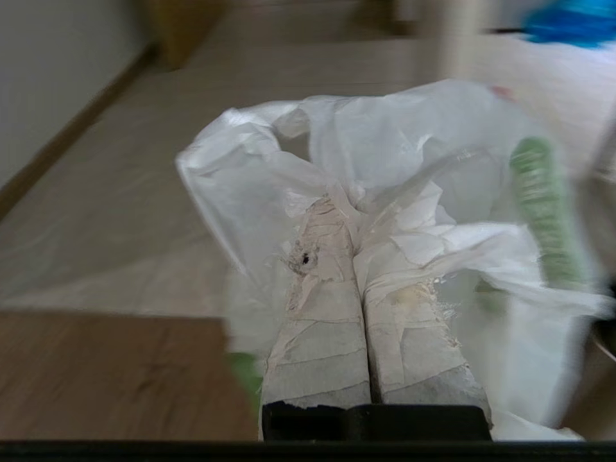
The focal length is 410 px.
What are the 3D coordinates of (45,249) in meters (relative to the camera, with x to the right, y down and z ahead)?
(-0.760, 0.053, 1.207)

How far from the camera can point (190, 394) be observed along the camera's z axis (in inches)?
33.24

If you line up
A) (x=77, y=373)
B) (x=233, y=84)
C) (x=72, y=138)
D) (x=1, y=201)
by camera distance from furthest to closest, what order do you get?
1. (x=233, y=84)
2. (x=72, y=138)
3. (x=1, y=201)
4. (x=77, y=373)

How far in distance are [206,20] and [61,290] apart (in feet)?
6.276

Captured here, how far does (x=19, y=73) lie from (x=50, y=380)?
1.065m

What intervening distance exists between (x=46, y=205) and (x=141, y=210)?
0.341m

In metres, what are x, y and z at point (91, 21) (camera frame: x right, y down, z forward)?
(-0.908, -0.878, 1.745)

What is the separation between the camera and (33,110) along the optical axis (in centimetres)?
145.1

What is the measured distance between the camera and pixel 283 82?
1885 millimetres

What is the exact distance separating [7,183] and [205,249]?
0.748m

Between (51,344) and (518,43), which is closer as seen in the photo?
(51,344)

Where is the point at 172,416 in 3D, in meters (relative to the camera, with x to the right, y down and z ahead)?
(-0.266, 0.366, 0.816)

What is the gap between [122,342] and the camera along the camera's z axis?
95.4cm

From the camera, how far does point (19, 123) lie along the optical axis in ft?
4.584

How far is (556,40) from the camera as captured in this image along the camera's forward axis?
1.957 metres

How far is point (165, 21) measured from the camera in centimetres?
194.0

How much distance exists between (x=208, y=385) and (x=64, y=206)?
86.5 cm

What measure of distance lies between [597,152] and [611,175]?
0.130m

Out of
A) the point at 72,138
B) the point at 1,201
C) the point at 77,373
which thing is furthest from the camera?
the point at 72,138

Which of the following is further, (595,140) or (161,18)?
(161,18)

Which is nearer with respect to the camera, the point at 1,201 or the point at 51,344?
the point at 51,344

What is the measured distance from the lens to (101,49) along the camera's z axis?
1.824m

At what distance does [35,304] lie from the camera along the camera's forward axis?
1058mm
